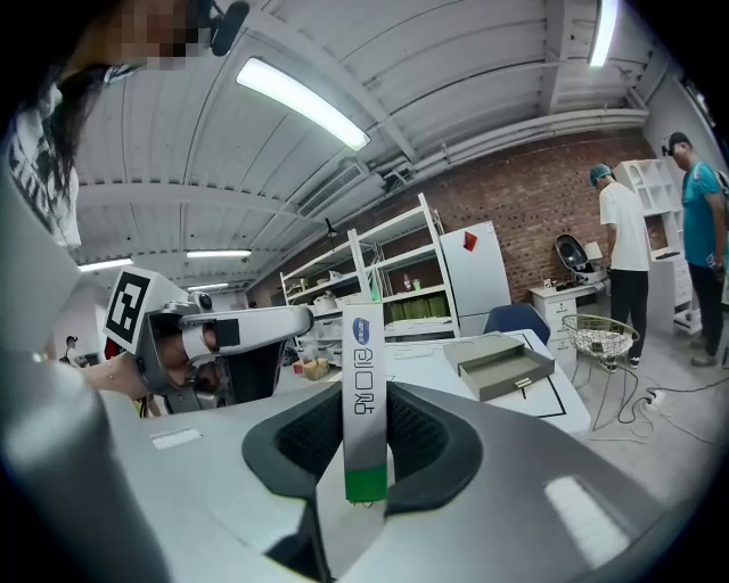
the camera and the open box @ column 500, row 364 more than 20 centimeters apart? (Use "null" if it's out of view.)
yes
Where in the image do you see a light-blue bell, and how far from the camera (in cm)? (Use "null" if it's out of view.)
null
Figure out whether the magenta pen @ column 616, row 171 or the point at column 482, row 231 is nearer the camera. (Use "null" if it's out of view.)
null
